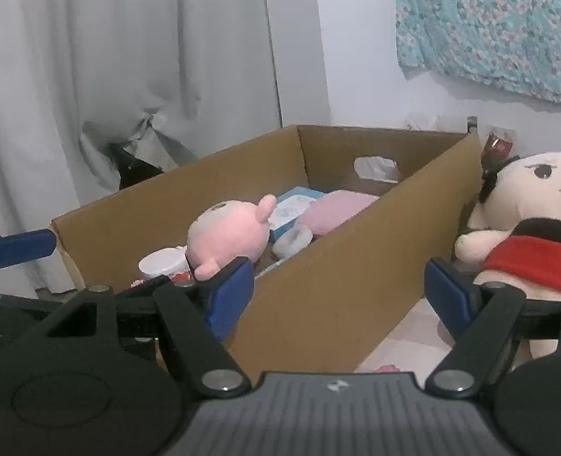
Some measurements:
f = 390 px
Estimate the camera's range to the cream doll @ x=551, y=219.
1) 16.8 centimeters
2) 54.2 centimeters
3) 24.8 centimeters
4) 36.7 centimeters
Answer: 3
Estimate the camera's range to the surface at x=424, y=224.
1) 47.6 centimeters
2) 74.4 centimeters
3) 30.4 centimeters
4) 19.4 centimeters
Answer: 3
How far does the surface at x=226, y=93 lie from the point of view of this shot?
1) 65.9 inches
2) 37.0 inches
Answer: 1
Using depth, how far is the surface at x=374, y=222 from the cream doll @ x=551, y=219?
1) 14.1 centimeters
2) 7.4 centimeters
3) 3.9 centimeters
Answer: 1
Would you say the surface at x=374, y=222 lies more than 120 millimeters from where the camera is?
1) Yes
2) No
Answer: 1
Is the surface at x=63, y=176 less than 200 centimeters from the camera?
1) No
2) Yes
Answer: 2
